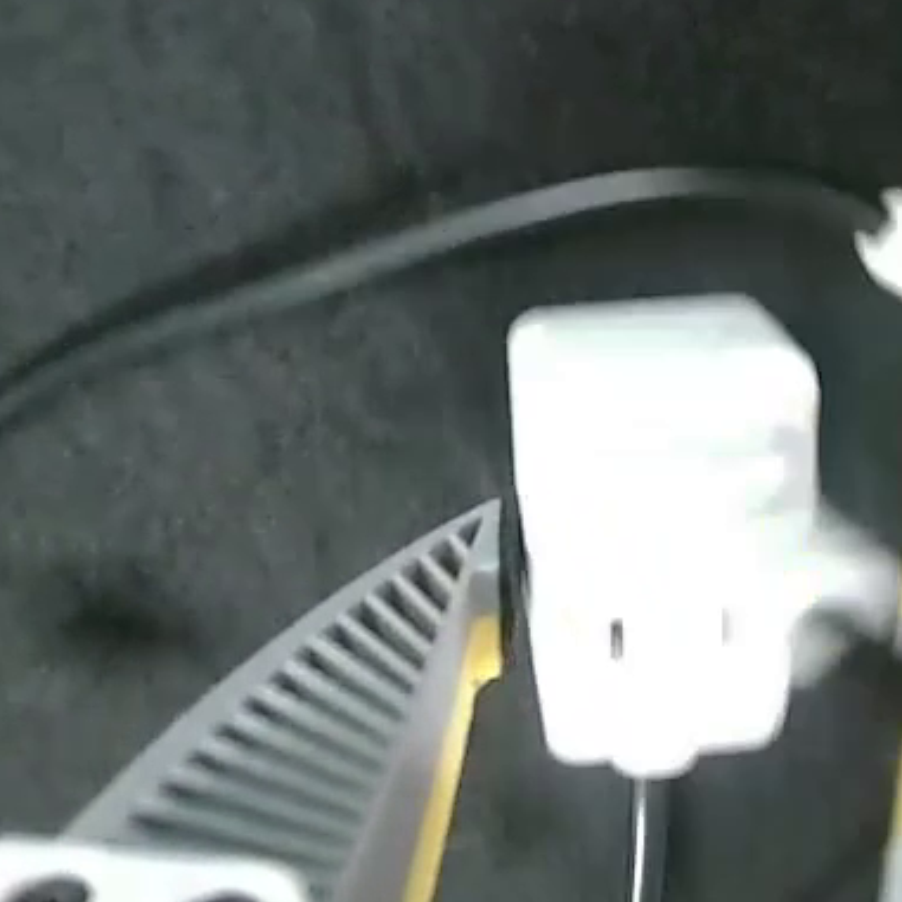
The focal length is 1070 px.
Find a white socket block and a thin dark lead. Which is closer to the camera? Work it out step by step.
White socket block: pixel (664, 500), depth: about 10.3 cm
Thin dark lead: pixel (642, 855), depth: about 15.2 cm
Compare the depths: 10.3 < 15.2
Answer: white socket block
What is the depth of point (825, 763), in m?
0.146
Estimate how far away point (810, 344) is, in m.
0.119
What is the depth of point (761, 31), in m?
0.105
